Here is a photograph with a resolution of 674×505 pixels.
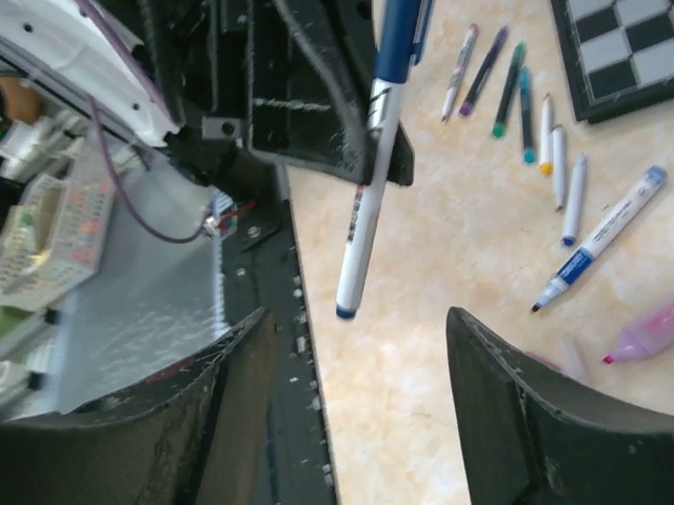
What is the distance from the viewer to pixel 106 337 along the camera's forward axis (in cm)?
70.5

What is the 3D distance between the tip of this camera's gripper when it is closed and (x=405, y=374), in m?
0.252

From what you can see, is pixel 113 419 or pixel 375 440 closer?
pixel 113 419

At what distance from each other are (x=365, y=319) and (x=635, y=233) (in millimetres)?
237

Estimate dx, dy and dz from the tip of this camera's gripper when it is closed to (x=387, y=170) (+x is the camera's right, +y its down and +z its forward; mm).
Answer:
(9, -49, 7)

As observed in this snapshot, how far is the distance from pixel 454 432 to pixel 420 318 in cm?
10.1

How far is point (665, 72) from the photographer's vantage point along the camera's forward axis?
333 mm

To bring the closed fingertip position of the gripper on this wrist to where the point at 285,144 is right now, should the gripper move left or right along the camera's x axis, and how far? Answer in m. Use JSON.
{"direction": "left", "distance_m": 0.030}

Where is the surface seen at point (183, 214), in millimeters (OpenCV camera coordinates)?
(-238, -60, 733)

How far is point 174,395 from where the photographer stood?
3.22 inches

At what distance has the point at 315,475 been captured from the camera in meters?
0.390

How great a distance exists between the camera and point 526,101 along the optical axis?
42.0 cm

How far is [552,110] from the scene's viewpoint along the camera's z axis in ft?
1.319

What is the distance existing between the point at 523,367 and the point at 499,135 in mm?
382

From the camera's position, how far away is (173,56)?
279 millimetres

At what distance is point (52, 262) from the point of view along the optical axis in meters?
0.783

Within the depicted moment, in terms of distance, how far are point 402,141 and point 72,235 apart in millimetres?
815

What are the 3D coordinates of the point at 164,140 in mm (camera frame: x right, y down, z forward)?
(-184, -120, 505)

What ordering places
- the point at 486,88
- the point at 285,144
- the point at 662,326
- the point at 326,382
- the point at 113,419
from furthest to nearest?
the point at 486,88 > the point at 326,382 > the point at 662,326 > the point at 285,144 > the point at 113,419

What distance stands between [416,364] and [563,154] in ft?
0.717

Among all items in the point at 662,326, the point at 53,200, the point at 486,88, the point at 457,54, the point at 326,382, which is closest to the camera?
the point at 662,326

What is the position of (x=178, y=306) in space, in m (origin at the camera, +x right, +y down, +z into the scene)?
(-0.209, 0.072, 0.624)

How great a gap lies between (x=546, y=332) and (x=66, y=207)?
0.812 meters

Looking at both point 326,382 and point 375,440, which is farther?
point 326,382

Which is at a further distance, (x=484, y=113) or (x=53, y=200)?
(x=53, y=200)

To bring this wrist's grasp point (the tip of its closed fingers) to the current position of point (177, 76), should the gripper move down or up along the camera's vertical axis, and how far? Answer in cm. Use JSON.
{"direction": "up", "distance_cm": 13.1}

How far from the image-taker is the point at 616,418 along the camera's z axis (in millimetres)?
63
